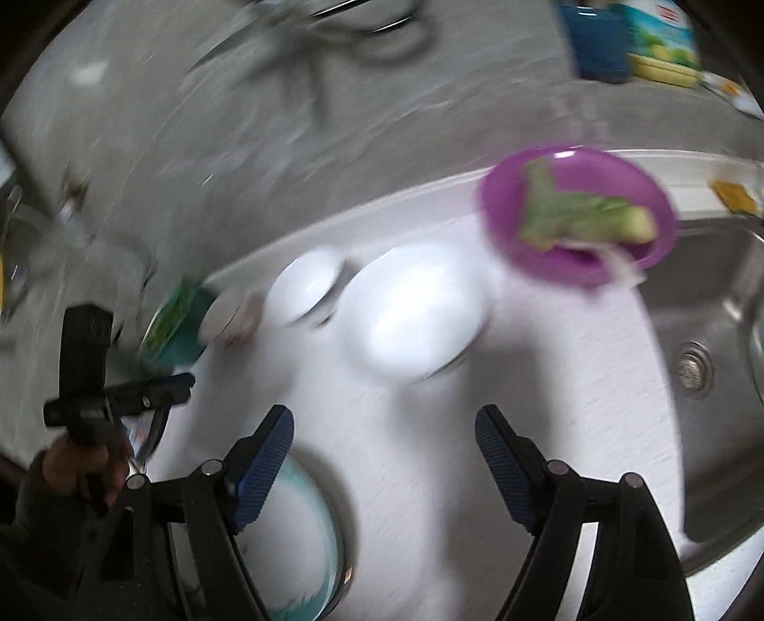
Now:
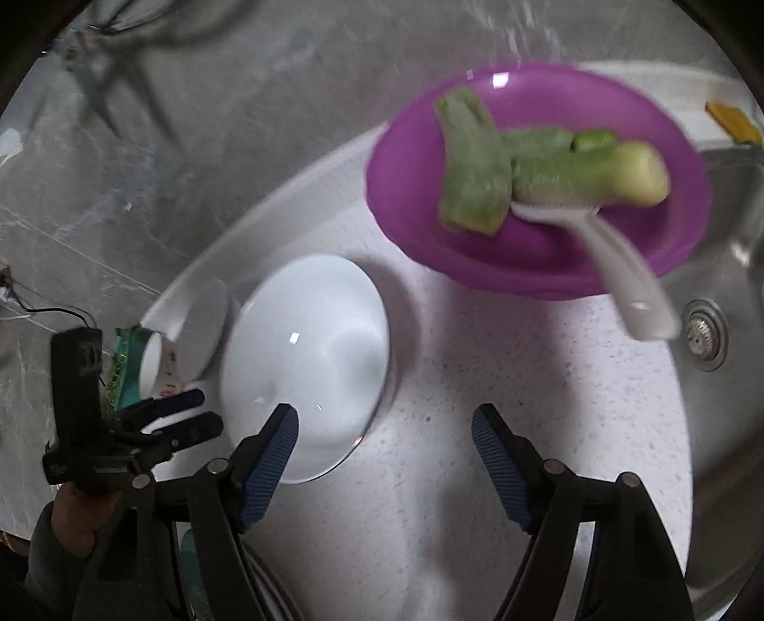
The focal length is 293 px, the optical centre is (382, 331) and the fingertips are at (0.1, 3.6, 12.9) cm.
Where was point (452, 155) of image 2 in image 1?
[527, 199]
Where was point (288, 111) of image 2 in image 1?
[417, 141]
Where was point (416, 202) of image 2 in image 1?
[501, 223]
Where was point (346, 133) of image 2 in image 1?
[451, 170]
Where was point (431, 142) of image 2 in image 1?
[515, 187]
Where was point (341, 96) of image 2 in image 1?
[456, 143]
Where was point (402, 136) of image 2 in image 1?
[497, 179]
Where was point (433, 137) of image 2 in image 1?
[516, 185]
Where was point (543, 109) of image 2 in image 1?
[586, 178]
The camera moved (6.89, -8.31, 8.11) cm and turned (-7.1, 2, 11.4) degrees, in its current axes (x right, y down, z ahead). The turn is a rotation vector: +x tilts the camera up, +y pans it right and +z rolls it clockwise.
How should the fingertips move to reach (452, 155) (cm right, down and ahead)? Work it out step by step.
Same point in image 1: (527, 199)
Lens distortion: too large to triangulate
Depth by eye ≈ 15.6 cm
Right of the camera ≈ 4.4 cm
Down from the camera ≈ -11.0 cm
Offset = (right, down, depth) − fingertips = (4.4, -11.0, 15.6) − (0.1, 3.6, 12.9) = (4.3, -14.6, 2.7) cm
Would closing now pinch that exact spot? no
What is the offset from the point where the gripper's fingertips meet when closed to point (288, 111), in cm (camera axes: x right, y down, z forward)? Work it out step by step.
Same point in image 1: (417, 141)
Lens distortion: too large to triangulate
Depth by eye ≈ 20.2 cm
Right of the camera ≈ -8.6 cm
Down from the camera ≈ -20.2 cm
Offset = (right, down, depth) − fingertips = (-8.6, -20.2, 20.2) − (0.1, 3.6, 12.9) = (-8.7, -23.8, 7.3) cm
Would closing now pinch that exact spot? no
